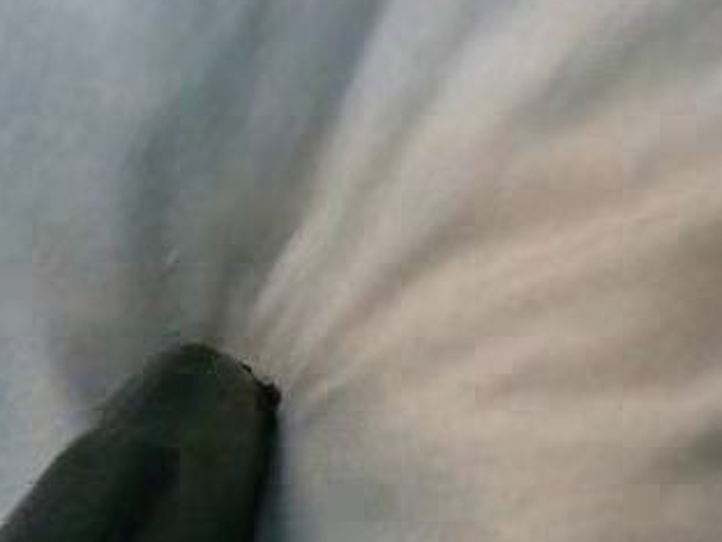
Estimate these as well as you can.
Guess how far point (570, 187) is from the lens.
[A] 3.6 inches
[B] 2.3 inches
A
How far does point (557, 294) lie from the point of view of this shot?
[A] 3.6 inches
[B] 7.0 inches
A
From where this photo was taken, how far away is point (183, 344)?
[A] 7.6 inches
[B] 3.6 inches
B
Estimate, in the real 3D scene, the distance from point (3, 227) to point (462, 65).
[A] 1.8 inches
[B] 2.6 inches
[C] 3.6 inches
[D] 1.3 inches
A
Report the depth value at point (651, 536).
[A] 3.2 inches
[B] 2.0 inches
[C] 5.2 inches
A
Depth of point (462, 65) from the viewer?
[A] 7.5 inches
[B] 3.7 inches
B
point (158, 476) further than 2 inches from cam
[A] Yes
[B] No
A
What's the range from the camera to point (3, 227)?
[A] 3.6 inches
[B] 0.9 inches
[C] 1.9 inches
A
